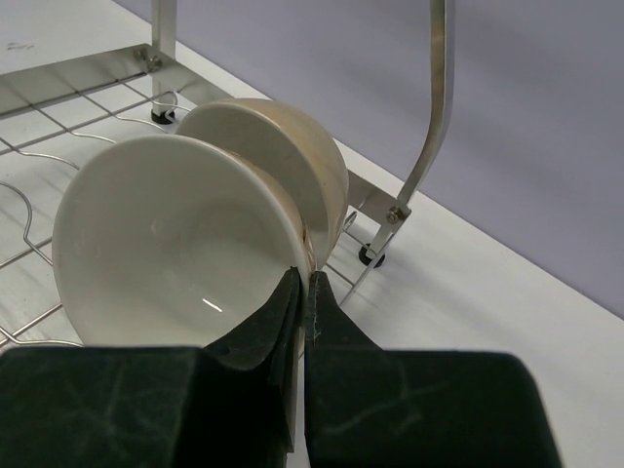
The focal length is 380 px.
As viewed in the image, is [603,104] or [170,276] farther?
[603,104]

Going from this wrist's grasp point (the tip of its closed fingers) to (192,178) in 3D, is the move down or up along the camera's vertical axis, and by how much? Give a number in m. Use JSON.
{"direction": "up", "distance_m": 0.042}

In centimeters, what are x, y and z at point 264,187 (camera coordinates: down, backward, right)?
(-1.6, -13.9, -2.0)

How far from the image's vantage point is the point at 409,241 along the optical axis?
0.383 meters

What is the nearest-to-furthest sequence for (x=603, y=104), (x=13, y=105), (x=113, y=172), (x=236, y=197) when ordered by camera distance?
(x=113, y=172)
(x=236, y=197)
(x=13, y=105)
(x=603, y=104)

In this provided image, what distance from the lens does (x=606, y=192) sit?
0.346 meters

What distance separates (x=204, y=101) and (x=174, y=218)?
20.7 cm

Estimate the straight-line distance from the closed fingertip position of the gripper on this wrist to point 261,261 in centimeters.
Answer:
5.0

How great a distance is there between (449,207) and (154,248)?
0.338m

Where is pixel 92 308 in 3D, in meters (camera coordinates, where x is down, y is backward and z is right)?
(0.035, -0.172, -0.103)

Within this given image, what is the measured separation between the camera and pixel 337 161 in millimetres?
214

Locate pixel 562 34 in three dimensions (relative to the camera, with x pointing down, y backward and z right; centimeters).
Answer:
(-16.0, -30.7, 19.6)

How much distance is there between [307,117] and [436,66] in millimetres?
88

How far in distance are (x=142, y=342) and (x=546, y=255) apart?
0.396 metres

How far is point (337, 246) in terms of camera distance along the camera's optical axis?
349mm

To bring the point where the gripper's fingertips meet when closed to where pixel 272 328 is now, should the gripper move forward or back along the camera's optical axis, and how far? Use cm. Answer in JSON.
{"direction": "back", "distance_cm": 6.0}

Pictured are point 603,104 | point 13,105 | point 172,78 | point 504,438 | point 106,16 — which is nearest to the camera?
point 504,438

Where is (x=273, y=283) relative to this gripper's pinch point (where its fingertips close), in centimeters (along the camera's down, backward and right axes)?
(0.7, -4.3, -1.8)

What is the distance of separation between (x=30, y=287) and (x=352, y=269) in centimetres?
23.5

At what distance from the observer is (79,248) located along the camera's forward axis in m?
0.167

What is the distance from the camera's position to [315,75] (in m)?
0.438

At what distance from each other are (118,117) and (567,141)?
0.424m

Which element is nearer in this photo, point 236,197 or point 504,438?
point 504,438

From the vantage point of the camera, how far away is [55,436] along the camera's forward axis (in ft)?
0.097

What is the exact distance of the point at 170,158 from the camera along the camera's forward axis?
156mm

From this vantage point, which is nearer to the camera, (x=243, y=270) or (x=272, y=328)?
(x=272, y=328)

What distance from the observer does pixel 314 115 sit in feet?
1.526
